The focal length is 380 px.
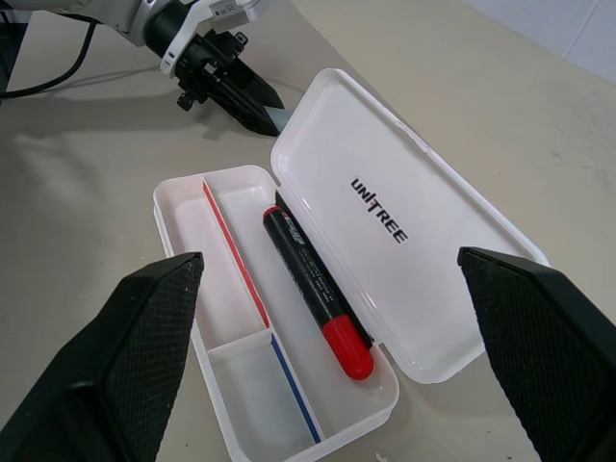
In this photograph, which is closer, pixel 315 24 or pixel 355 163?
pixel 355 163

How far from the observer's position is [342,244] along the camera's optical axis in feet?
0.76

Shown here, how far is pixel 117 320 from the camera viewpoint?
6.5 centimetres

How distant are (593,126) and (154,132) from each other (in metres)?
0.48

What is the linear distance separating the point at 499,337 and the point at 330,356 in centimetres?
13.7

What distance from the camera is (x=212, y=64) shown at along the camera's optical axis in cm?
32.5

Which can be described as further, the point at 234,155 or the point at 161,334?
the point at 234,155

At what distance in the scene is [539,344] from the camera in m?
0.07

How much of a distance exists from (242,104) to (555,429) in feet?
1.07

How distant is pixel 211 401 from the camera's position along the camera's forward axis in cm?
18.8

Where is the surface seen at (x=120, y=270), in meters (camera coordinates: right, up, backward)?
(-0.113, -0.025, -0.234)

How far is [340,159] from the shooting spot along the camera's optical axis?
23.6cm

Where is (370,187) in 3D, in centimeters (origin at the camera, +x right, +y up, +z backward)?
(3.8, 2.5, -21.9)

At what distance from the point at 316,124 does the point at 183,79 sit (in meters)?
0.15

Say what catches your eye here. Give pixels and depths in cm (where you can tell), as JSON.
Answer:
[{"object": "open case", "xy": [423, 289]}, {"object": "red marker", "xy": [319, 289], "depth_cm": 21.9}]

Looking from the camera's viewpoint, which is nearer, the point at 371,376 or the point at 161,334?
the point at 161,334

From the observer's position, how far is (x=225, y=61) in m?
0.33

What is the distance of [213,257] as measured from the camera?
0.25 metres
